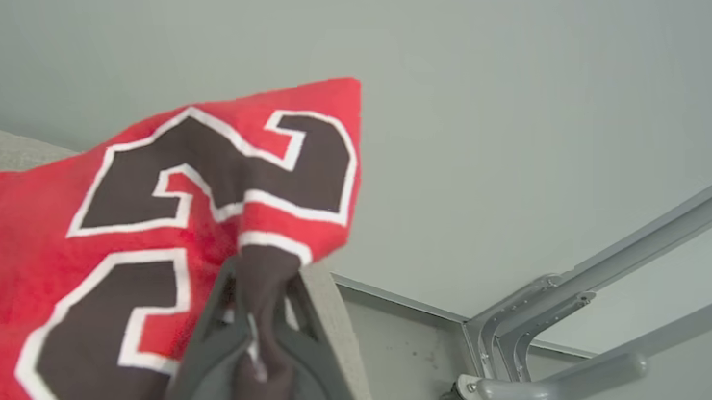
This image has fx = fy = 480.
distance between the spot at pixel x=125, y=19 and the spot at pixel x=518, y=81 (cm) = 39.8
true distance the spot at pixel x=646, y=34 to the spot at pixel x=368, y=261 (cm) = 41.3
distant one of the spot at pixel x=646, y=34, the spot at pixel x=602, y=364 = spot at pixel x=602, y=364
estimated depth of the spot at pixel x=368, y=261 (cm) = 72.2
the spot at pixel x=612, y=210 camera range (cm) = 71.6
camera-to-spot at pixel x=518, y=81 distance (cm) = 54.0
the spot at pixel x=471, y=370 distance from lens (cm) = 84.0
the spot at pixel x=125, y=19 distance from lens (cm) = 40.6
